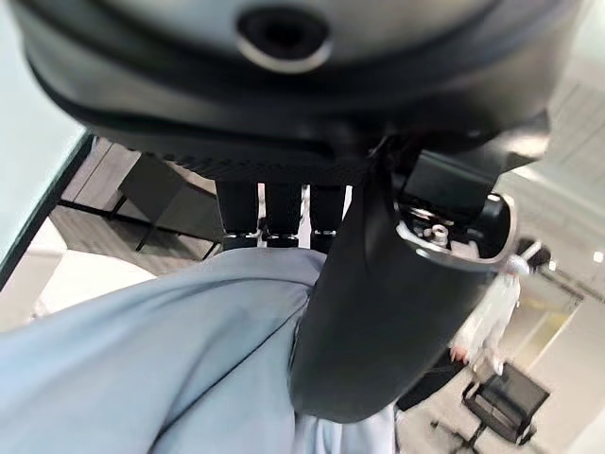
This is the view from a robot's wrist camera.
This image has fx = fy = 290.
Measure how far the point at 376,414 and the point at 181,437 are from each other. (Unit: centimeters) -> Straight line: 6.5 cm.
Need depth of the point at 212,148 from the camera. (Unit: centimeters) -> 6.4 cm from the camera.
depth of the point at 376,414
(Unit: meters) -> About 0.103 m.
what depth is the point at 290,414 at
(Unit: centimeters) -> 9.8 cm, roughly.
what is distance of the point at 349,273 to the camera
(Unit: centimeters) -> Roughly 7.2 cm.
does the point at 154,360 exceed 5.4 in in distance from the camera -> No
